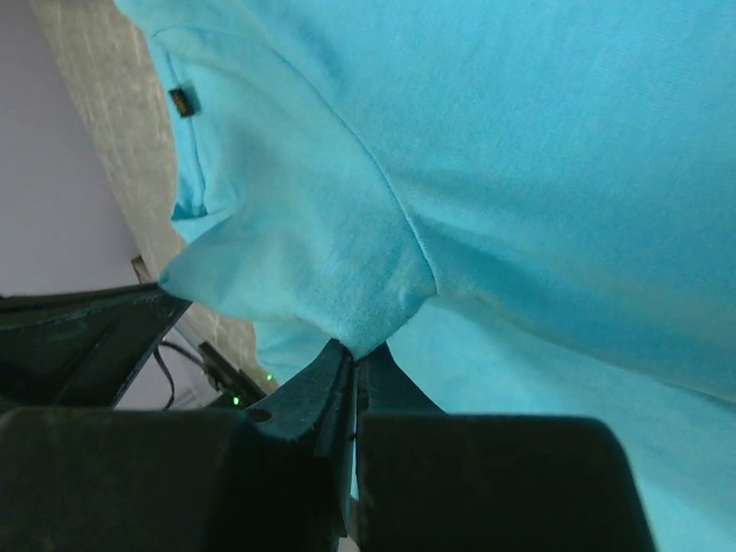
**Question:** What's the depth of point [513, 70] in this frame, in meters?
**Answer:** 0.11 meters.

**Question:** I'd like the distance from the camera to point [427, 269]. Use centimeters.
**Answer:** 16 centimeters.

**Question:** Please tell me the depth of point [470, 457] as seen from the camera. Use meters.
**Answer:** 0.03 meters.

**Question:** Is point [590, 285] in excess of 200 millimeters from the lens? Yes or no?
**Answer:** No.

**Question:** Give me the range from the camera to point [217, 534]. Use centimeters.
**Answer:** 3 centimeters.

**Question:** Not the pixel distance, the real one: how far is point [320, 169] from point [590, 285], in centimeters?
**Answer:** 11 centimeters.

